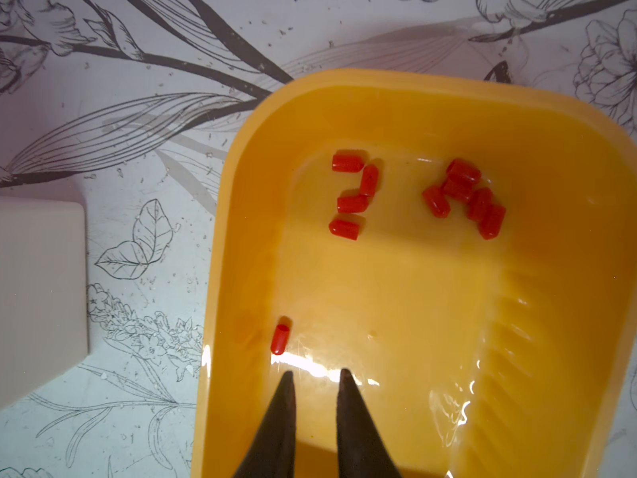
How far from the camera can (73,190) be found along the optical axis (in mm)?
186

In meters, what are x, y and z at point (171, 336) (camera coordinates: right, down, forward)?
(-0.106, 0.065, 0.192)

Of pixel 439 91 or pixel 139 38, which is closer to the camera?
pixel 439 91

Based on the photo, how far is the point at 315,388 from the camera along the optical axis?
185mm

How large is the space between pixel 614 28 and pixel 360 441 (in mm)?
232

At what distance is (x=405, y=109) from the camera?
0.117 meters

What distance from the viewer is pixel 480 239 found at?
163 mm

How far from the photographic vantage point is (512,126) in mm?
113

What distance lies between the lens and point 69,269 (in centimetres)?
18.0

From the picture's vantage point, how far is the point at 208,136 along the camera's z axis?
174 millimetres

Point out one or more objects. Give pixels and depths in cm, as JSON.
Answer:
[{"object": "yellow tray", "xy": [559, 136], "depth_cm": 10.6}, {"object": "loose sleeves", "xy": [460, 194], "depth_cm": 15.6}]

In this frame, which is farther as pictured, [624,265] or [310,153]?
[310,153]

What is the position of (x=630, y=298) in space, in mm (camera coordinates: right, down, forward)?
(115, 20, 101)

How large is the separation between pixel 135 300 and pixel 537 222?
0.256 meters

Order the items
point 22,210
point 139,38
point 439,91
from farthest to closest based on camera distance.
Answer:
point 139,38 → point 22,210 → point 439,91

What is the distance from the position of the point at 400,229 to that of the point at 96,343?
23.2cm

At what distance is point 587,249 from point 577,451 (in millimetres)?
77

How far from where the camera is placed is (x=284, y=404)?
78mm
